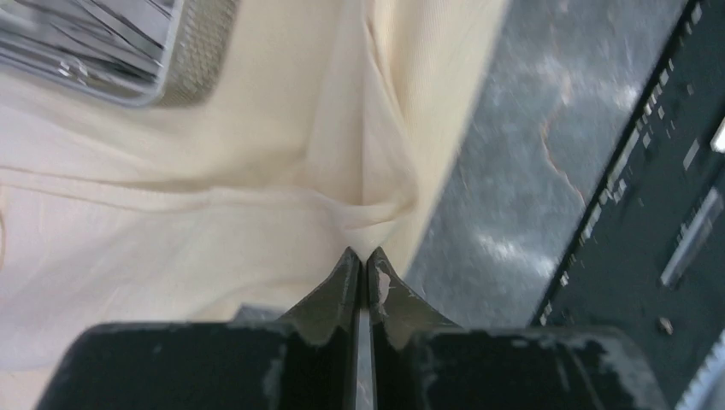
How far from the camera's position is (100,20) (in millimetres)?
309

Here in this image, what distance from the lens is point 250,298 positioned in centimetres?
31.6

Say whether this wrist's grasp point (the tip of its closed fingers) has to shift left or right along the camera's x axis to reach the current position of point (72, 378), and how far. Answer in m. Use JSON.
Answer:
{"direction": "left", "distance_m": 0.023}

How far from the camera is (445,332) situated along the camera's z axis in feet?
0.108

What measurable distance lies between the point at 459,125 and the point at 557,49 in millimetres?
94

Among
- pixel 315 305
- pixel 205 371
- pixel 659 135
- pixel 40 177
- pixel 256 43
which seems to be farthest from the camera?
pixel 40 177

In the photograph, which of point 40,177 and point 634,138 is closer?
point 634,138

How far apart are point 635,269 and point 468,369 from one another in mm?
301

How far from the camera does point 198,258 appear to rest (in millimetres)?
322

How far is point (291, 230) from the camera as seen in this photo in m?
0.304

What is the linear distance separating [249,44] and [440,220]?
20.4 cm

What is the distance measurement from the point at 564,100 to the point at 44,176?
1.491 feet

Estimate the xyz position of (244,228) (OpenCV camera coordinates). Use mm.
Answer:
(-105, 19, 312)

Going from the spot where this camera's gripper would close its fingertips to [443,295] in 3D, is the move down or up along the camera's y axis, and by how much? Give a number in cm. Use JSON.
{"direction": "down", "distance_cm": 5.4}

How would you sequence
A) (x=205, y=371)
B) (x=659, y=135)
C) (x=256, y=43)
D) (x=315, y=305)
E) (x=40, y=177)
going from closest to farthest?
(x=205, y=371) < (x=315, y=305) < (x=659, y=135) < (x=256, y=43) < (x=40, y=177)

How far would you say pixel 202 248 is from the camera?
0.321 metres

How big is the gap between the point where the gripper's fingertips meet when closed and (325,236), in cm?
15.5

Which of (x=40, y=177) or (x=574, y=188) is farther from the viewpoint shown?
(x=40, y=177)

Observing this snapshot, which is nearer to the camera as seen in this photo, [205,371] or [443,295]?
[205,371]

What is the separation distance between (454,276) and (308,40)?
0.215m

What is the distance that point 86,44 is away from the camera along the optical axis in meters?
0.315

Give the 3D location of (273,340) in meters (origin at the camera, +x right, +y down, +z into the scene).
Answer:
(-0.008, 0.012, 0.032)

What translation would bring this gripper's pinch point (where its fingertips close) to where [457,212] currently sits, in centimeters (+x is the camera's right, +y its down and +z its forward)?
(7.1, -1.4, 13.5)

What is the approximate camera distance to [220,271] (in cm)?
31.8

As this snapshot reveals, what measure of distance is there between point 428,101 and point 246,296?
220 mm

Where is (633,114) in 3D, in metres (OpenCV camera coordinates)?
(0.182, -0.063, 0.251)

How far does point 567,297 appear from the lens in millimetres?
279
